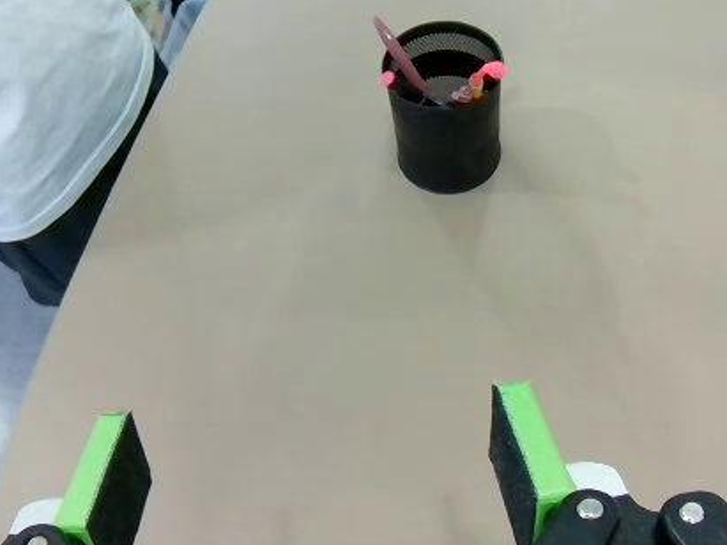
Need depth of point <46, 191> from the camera. Use centimeters.

58.6

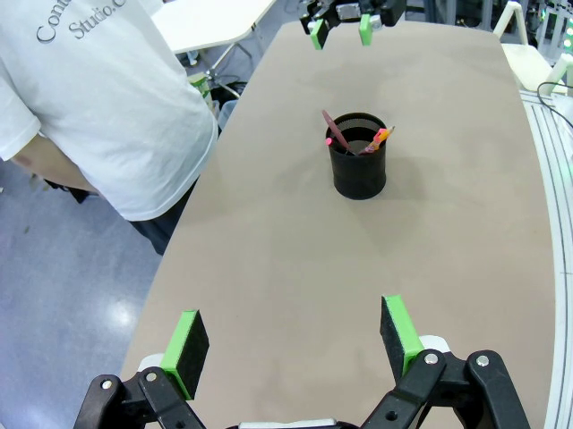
Need depth of point <289, 253> from the camera. Use centimeters.

46.4

